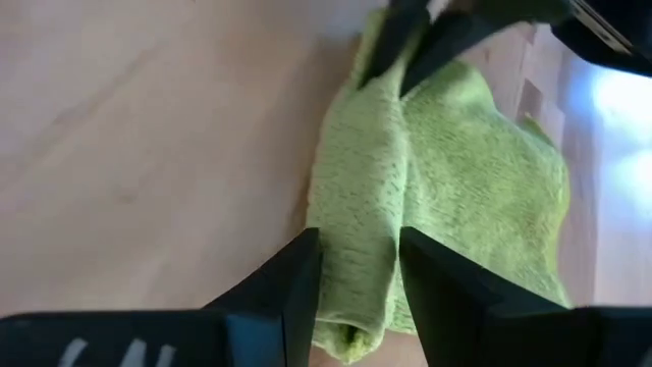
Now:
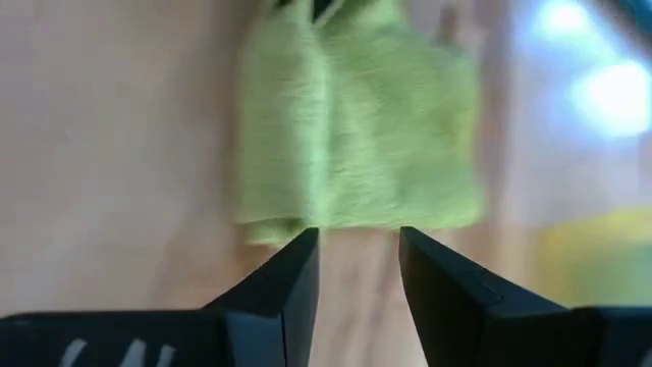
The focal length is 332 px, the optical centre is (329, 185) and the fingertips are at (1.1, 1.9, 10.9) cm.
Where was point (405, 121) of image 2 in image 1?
[487, 213]
